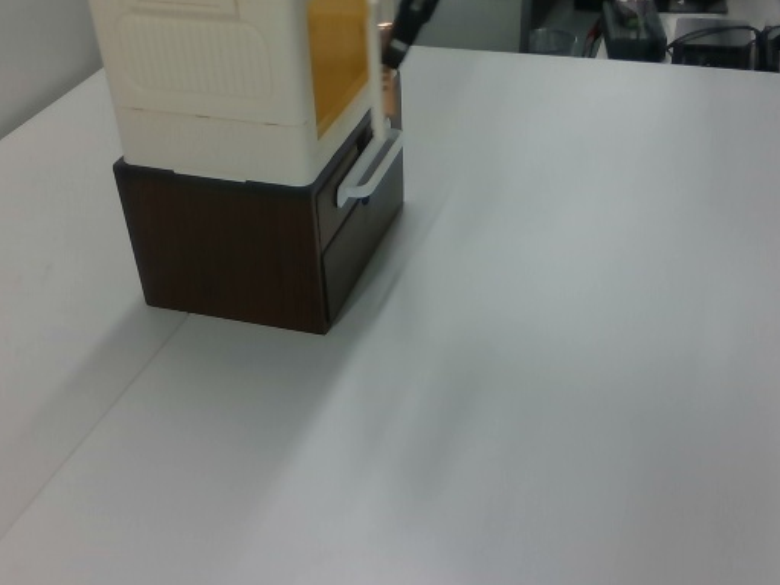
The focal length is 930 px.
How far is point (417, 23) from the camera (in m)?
0.913
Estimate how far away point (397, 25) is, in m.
0.929
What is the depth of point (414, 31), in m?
0.926
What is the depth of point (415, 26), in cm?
91.8
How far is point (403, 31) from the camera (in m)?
0.941
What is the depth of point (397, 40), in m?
0.966
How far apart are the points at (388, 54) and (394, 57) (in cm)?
0.7
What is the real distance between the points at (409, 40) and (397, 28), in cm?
1.7
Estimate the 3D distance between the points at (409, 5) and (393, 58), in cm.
9.1
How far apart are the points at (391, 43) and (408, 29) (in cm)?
3.9
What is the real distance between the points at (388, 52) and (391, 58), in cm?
0.7
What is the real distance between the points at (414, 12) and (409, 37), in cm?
3.9
